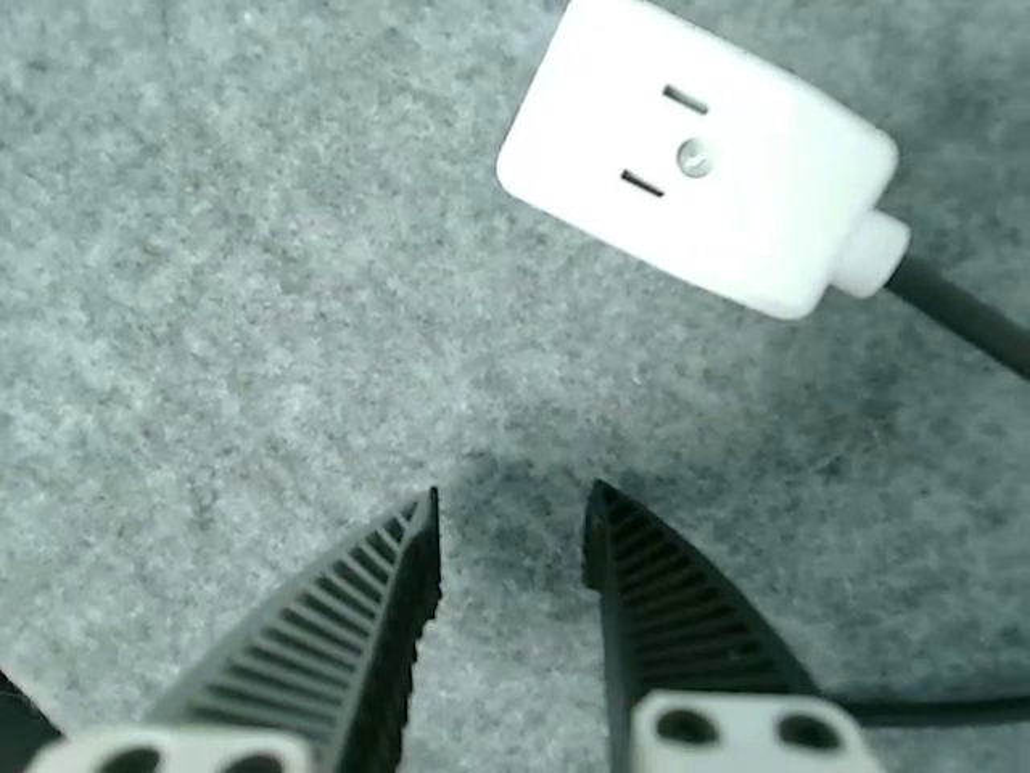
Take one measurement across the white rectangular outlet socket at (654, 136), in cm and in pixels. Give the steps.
True span ≈ 4.6 cm
Edge pixels: (535, 78), (850, 233)
Apparent span = √((850 − 535)² + (233 − 78)²) = 351 px
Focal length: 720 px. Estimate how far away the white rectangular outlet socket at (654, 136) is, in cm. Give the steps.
Depth = focal length × true span ÷ apparent span = 720 × 4.6 ÷ 351 = 9.4 cm
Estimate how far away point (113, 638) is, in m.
0.134
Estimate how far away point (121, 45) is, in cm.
11.3
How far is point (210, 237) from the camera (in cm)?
11.9
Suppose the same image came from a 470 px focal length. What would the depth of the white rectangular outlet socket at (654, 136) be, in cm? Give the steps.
Depth = focal length × true span ÷ apparent span = 470 × 4.6 ÷ 351 = 6.2 cm
